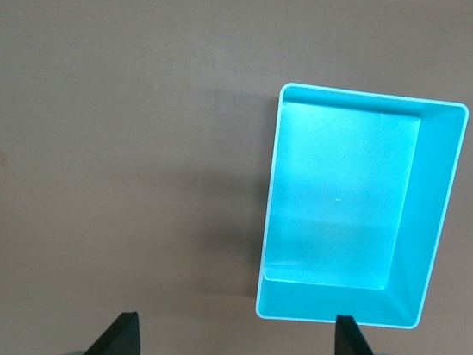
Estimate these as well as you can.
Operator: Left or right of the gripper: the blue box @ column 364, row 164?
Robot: The answer is right.
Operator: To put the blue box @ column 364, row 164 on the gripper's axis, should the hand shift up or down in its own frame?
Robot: It's up in the gripper's frame.
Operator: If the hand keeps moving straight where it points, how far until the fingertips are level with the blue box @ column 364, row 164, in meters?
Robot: 0.377m from the fingertips.
